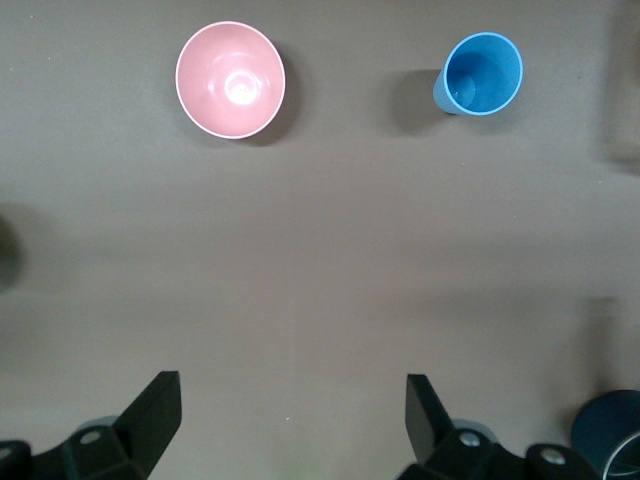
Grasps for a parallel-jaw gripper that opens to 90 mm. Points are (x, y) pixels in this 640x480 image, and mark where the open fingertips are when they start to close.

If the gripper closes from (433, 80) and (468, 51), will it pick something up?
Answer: No

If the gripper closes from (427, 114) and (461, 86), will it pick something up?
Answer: Yes

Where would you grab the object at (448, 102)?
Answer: [[436, 112], [455, 94]]

